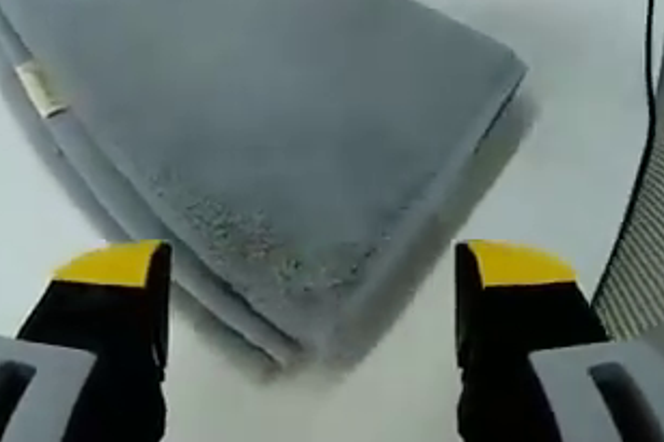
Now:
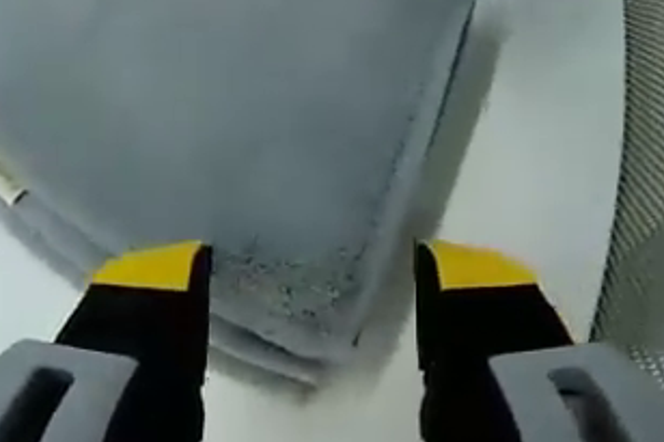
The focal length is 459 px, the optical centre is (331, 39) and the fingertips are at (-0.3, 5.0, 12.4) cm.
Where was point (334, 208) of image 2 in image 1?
[350, 209]
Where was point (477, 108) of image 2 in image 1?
[497, 172]
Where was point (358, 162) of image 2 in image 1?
[383, 178]
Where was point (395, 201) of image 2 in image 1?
[411, 219]
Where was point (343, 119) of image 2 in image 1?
[385, 136]
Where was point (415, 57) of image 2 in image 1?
[460, 105]
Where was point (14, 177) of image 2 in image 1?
[55, 94]
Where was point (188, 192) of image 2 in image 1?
[221, 156]
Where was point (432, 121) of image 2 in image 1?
[459, 165]
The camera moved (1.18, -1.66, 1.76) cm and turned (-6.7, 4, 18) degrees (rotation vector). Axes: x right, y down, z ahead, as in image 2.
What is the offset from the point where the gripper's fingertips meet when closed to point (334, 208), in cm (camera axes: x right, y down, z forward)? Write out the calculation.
Match in image 1: (350, 209)
Lens distortion: small
Corrected for the turn = (350, 209) rotated by (6.7, -4, -18) degrees = (360, 142)
Parallax in y = 142 − 208 = -66 px
Pixels from centre = 142 − 39 = 103 px
Depth = (focal length × move down − pixels from centre × move ahead) / parallax = (459 × (-1.66) − 103 × 1.76) / (-66) = (-761.94 − 181.28) / (-66) = -943.22 / (-66) = 14.3 cm
Right of the camera ≈ 0.1 cm
Down from the camera ≈ 5.5 cm
Offset = (right, down, depth) − fingertips = (0.1, 5.5, 14.3) − (-0.3, 5.0, 12.4) = (0.4, 0.5, 1.9) cm
Is that point where the fingertips would close? no
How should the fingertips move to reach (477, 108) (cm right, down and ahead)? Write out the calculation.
Match in image 1: (497, 172)
Lens distortion: noticeable, but triangulation still works here
Corrected for the turn = (497, 172) rotated by (6.7, -4, -18) degrees = (482, 64)
Parallax in y = 64 − 108 = -44 px
Pixels from centre = 64 − 39 = 25 px
Depth = (focal length × move down − pixels from centre × move ahead) / parallax = (459 × (-1.66) − 25 × 1.76) / (-44) = (-761.94 − 44) / (-44) = -805.94 / (-44) = 18.3 cm
Right of the camera ≈ 6.1 cm
Down from the camera ≈ 2.9 cm
Offset = (right, down, depth) − fingertips = (6.1, 2.9, 18.3) − (-0.3, 5.0, 12.4) = (6.4, -2.1, 5.9) cm
Is that point where the fingertips would close? no
